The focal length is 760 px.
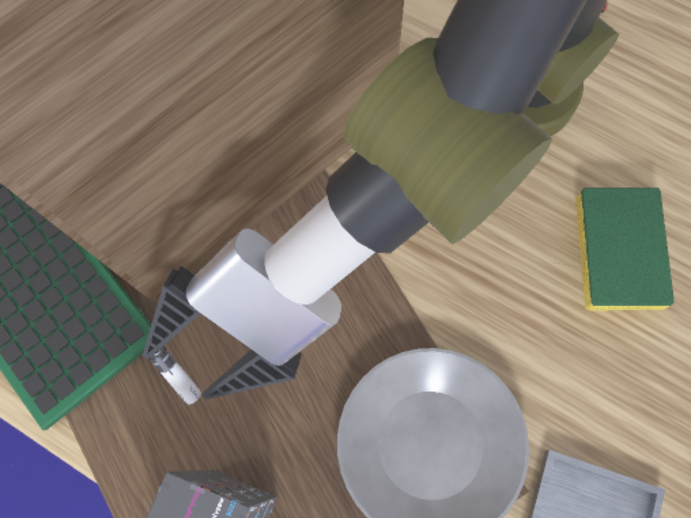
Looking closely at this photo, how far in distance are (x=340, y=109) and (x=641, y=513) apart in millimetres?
438

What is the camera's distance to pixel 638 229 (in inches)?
27.78

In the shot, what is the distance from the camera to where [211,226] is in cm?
66.4

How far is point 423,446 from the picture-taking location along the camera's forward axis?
678mm

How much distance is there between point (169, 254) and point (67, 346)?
5.62 inches

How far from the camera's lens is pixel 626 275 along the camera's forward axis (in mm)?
695

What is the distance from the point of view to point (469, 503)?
2.164 feet

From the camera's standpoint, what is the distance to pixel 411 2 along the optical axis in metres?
0.804

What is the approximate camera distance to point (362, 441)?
674mm

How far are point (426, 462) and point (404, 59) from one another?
400 mm

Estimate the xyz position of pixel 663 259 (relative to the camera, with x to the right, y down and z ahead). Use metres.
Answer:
(0.293, 0.000, 0.698)

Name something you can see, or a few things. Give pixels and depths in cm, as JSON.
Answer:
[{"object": "battery", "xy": [176, 375], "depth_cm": 57.7}, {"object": "keyboard", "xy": [17, 282], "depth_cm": 71.2}, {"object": "sponge", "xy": [623, 249], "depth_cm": 70.1}]

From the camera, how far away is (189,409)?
2.280 ft

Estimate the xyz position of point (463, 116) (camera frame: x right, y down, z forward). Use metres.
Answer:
(0.060, -0.073, 0.387)
